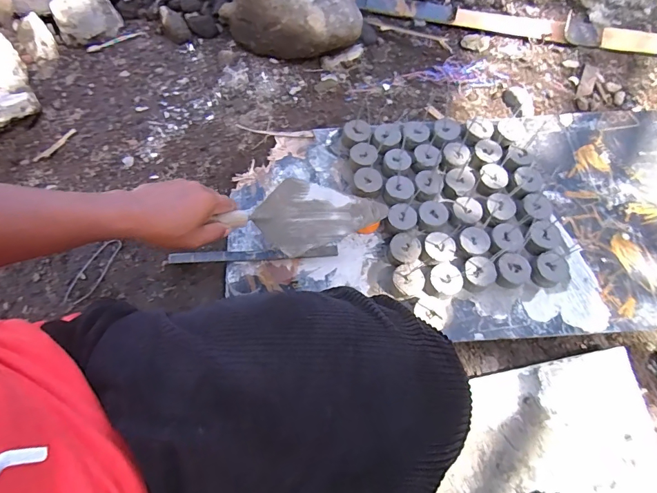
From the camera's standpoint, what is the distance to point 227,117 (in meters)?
0.875

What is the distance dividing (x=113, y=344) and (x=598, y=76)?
1071 mm

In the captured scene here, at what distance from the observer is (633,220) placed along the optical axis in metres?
0.734

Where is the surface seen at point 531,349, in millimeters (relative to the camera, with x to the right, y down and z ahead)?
(339, 173, 672)

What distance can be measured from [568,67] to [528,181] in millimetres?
394

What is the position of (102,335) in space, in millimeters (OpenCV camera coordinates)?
(-211, 83, 375)

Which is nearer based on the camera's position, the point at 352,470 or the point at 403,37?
the point at 352,470

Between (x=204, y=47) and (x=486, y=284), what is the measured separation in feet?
2.788

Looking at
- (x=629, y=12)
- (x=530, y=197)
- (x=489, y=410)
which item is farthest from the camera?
(x=629, y=12)

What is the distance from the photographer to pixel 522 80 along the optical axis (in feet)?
2.957

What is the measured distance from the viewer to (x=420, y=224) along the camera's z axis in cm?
70.7

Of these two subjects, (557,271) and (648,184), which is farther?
(648,184)

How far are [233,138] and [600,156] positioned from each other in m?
0.738

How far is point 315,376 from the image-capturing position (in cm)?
24.9

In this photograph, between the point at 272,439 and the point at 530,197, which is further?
the point at 530,197

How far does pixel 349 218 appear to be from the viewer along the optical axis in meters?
0.667

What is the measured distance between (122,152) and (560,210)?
2.823 feet

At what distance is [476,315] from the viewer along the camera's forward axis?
0.672m

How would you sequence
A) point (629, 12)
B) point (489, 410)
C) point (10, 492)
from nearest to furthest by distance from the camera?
point (10, 492), point (489, 410), point (629, 12)

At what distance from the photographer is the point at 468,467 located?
0.628 m

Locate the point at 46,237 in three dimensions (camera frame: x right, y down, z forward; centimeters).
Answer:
(-28.9, -1.0, 41.2)

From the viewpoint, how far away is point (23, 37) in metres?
0.935

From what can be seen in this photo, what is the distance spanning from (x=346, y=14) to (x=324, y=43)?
7.7 cm
